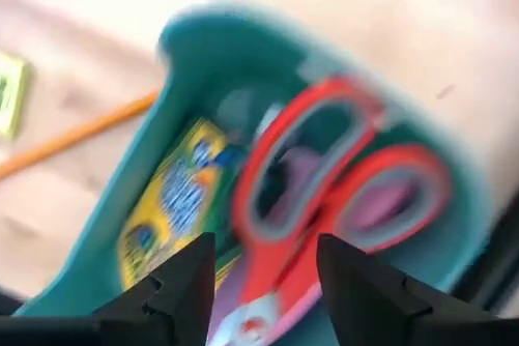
If this photo were flipped horizontally, would the yellow eraser at (7, 67) appear on the left or right side of the gripper? Answer: Right
Suppose a sheet of paper hides the photo's left half. Would most of the yellow eraser at (7, 67) be hidden? Answer: Yes
